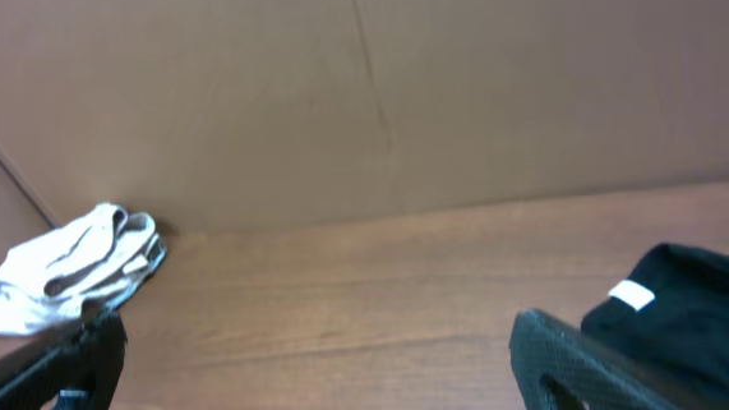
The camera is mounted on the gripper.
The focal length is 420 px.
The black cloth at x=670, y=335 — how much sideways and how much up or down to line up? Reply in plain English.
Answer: Needs 12.4 inches right and 8.2 inches down to point at the black cloth at x=670, y=335.
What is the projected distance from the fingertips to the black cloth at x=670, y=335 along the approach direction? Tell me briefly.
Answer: 8.1 inches from the fingertips.
